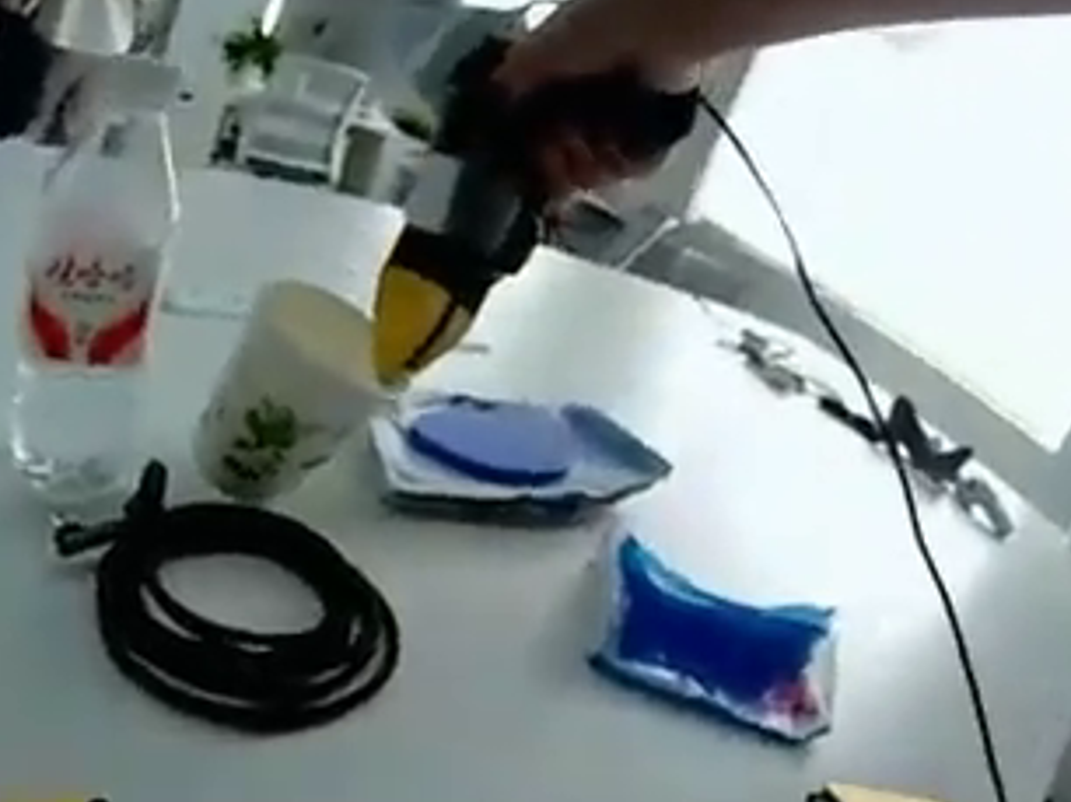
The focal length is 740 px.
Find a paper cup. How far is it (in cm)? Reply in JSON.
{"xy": [299, 390], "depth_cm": 29.8}
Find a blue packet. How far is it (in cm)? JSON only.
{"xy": [680, 642], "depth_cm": 33.1}
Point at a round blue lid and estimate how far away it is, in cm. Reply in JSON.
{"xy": [477, 436], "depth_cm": 44.4}
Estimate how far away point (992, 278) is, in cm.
184.4
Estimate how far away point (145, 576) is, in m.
0.246
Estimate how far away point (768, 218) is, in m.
2.525
